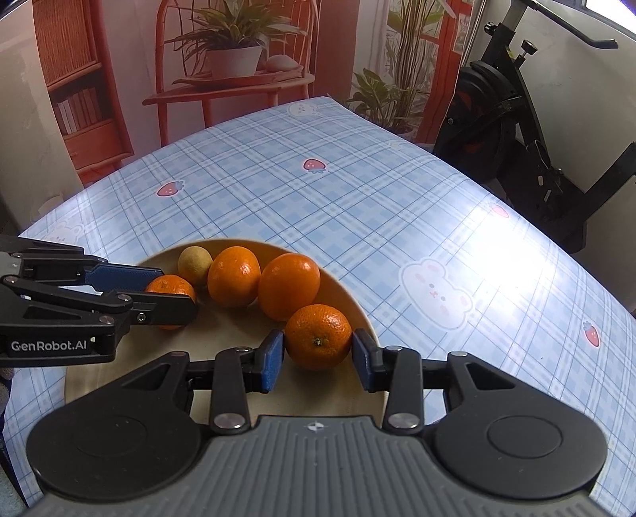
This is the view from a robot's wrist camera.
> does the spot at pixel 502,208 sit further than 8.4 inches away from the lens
yep
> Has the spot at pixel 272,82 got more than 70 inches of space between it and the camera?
nope
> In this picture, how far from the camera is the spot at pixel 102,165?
around 27.1 inches
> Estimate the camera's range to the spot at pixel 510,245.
around 10.4 inches
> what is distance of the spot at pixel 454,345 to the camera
around 7.5 inches
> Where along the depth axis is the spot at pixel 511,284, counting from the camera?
around 9.0 inches
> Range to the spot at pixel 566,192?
around 23.8 inches
